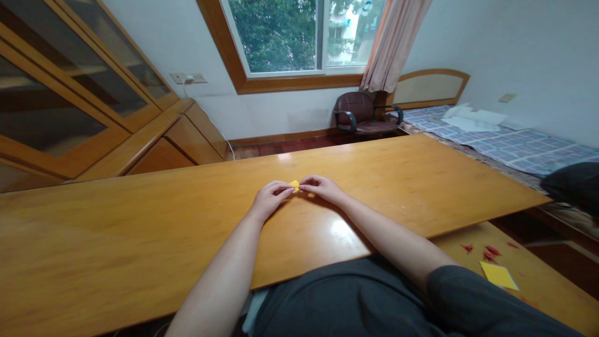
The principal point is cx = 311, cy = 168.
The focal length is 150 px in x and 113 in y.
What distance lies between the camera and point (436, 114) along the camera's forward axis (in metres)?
1.660

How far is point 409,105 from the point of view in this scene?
174.3 centimetres

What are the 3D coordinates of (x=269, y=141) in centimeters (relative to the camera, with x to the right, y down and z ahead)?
(-54.5, -46.8, 189.9)

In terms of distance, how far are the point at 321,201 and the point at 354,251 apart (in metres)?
0.174

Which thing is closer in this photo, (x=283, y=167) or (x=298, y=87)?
(x=283, y=167)

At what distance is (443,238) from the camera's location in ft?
1.960

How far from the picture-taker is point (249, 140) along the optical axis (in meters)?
1.880

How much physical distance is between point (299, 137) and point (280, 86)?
720 millimetres

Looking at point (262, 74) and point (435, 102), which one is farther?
point (435, 102)

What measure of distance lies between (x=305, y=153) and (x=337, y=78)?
4.671 feet

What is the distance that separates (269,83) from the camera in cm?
138.7

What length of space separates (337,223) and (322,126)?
1.804m

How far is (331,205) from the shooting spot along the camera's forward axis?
0.424 meters

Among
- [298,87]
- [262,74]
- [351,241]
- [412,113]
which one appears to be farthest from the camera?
[412,113]

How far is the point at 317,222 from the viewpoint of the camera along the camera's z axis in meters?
0.374

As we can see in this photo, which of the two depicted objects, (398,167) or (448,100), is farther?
(448,100)

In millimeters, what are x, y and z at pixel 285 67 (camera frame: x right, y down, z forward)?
(-779, -3980, 4346)

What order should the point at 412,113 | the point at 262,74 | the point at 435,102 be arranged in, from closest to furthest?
the point at 262,74 → the point at 412,113 → the point at 435,102

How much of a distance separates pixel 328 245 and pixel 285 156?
1.393 feet

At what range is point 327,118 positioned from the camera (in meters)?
1.856

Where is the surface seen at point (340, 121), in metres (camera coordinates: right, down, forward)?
(0.324, -0.691, 1.623)

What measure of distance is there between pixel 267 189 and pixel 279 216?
103 millimetres

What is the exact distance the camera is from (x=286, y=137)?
1.877 m
